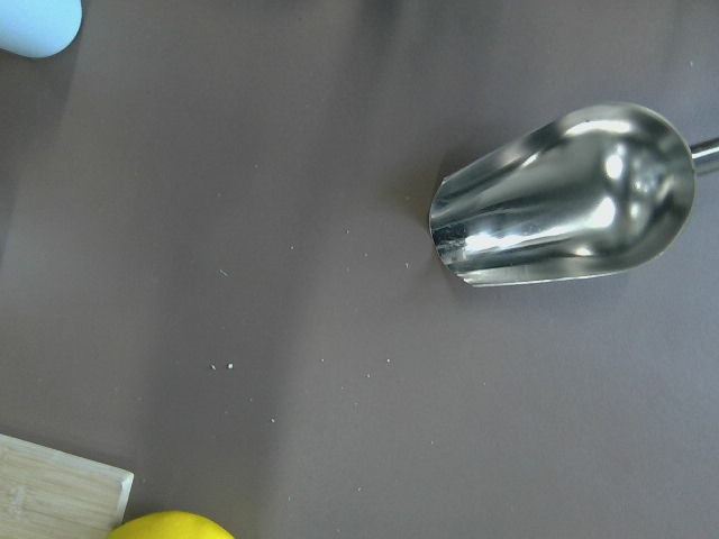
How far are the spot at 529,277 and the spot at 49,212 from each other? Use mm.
309 mm
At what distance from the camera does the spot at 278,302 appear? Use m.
0.340 m
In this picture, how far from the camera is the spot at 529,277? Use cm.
32.4 cm
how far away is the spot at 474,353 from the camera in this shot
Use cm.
34.4 cm
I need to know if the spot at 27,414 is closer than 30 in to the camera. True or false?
True
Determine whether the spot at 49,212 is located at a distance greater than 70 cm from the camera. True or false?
False
